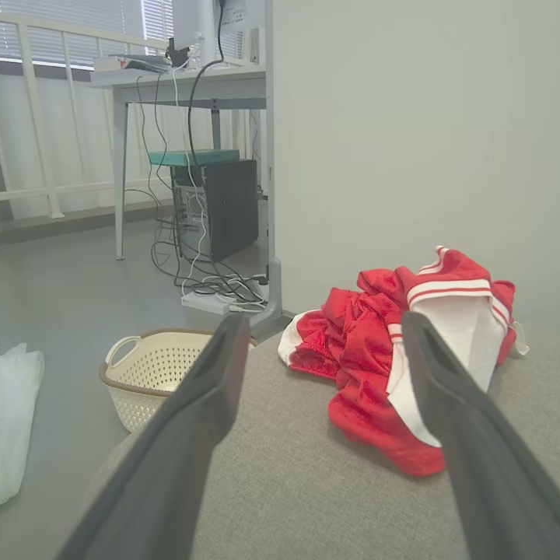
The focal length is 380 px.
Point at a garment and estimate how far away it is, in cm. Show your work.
Location: (354, 355)
Endpoints: (344, 432), (454, 250)
Span in pixels = √((454 - 344)² + (432 - 250)²) = 213 px
Real span ≈ 17.2 cm
Depth = focal length · real span / span in pixels = 380 · 17.2 / 213 = 30.7 cm
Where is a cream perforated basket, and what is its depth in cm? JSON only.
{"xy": [150, 370], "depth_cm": 84.4}
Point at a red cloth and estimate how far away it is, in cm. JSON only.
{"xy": [361, 413], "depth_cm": 27.9}
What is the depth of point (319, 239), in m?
0.956
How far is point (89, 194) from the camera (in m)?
1.937
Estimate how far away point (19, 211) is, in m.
1.739
